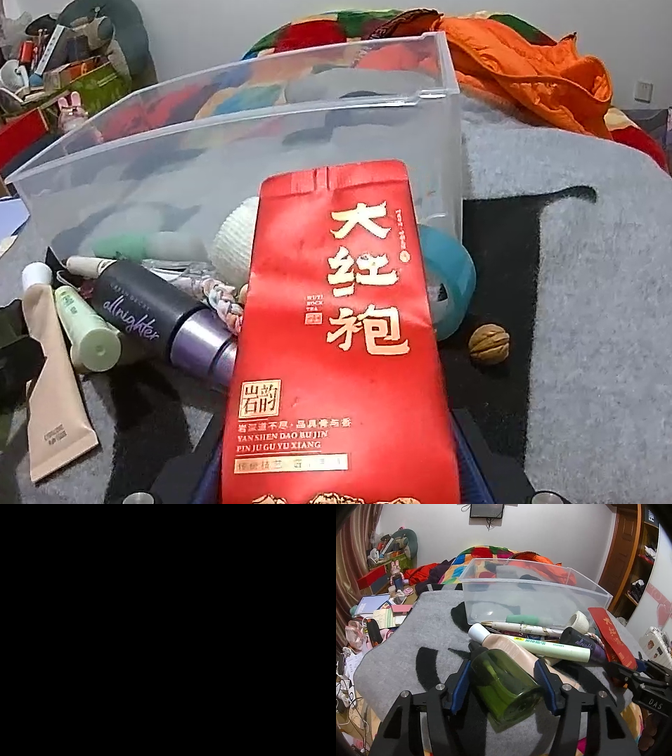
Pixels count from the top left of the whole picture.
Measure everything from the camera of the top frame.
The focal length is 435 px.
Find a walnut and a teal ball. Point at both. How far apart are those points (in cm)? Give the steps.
Walnut: at (489, 343), depth ≈ 13.3 cm
Teal ball: at (449, 275), depth ≈ 13.7 cm
Offset in the image plane ≈ 2.5 cm
Depth offset = 13.7 − 13.3 = 0.4 cm
Total distance = √(offset in the image plane² + depth offset²) = √(2.5² + 0.4²) = 2.5 cm
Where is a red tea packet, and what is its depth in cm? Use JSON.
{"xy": [347, 338], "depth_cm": 11.4}
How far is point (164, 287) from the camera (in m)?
0.143
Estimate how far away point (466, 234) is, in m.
0.200
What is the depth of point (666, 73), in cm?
128.7
